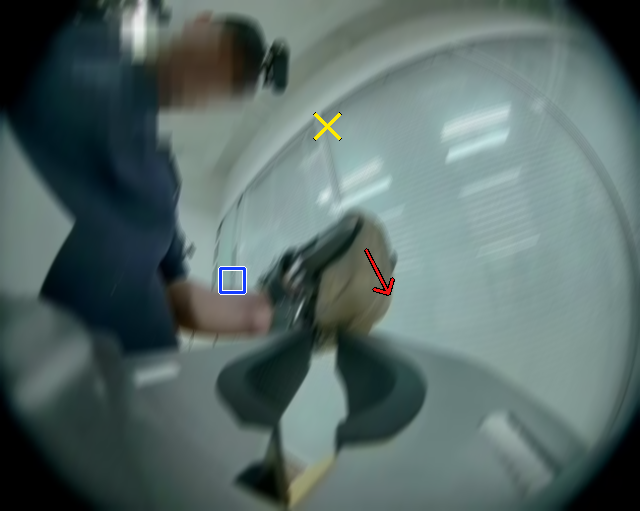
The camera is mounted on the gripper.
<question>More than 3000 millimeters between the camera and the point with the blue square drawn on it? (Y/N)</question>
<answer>N</answer>
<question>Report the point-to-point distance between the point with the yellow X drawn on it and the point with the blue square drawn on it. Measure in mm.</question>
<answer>1488</answer>
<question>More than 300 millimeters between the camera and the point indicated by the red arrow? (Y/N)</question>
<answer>N</answer>
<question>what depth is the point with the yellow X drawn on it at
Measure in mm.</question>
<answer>825</answer>
